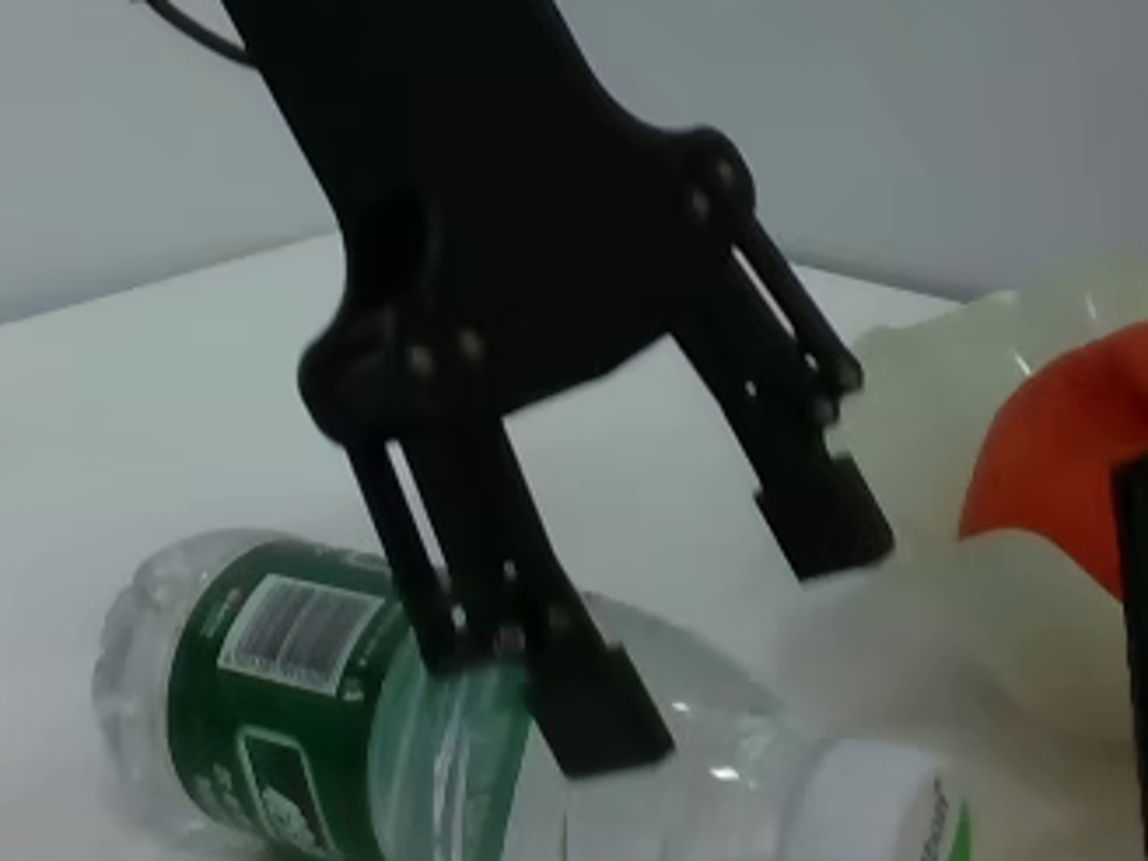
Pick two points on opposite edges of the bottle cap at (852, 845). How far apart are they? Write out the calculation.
True span ≈ 2.9 cm
Endpoints: (785, 845), (967, 845)
Span in the image = 967 - 785 = 182 px
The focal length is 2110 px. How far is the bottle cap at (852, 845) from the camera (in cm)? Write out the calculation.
Depth = focal length × true span / span in the image = 2110 × 2.9 / 182 = 33.6 cm
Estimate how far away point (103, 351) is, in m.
0.809
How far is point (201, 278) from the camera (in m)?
0.896
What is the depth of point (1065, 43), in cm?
64.7
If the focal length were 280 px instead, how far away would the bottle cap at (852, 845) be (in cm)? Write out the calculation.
Depth = focal length × true span / span in the image = 280 × 2.9 / 182 = 4.5 cm
